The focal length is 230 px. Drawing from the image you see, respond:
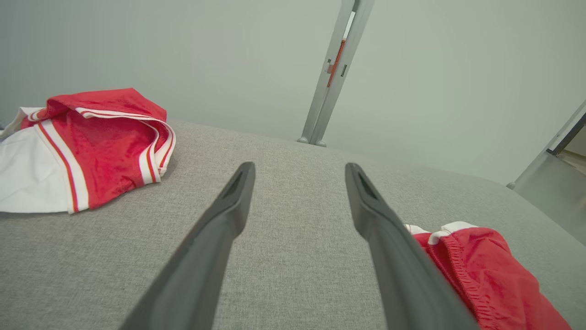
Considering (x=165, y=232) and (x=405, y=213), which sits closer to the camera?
(x=165, y=232)

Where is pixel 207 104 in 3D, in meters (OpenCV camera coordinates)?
(-0.259, -0.159, 0.677)

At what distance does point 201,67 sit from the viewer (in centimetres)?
61.9

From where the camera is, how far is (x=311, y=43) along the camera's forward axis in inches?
24.21

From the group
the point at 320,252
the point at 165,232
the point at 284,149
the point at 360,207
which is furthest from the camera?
the point at 284,149

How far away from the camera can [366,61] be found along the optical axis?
2.148 ft

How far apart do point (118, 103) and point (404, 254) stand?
0.326 m

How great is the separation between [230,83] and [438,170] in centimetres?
60.1

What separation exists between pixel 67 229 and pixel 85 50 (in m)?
0.620

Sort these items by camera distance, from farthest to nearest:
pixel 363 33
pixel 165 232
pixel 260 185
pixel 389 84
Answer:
pixel 389 84 > pixel 363 33 > pixel 260 185 > pixel 165 232

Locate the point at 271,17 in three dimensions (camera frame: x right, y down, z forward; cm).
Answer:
(-5.5, -36.1, 57.3)

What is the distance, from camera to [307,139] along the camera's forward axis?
2.555 feet

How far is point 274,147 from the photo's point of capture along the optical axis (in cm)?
40.7

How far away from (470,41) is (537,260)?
2.040 feet

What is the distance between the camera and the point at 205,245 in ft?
0.209

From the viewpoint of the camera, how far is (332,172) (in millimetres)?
377

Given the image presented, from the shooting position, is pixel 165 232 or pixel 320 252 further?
pixel 320 252

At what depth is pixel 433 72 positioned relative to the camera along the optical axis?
68.8cm

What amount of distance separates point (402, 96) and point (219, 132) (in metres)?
0.603

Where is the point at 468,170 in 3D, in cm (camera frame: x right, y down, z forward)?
(74.1, 5.7, 92.5)

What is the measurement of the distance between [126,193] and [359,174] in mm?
252

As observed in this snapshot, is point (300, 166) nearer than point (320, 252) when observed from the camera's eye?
No

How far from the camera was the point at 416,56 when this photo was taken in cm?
65.8
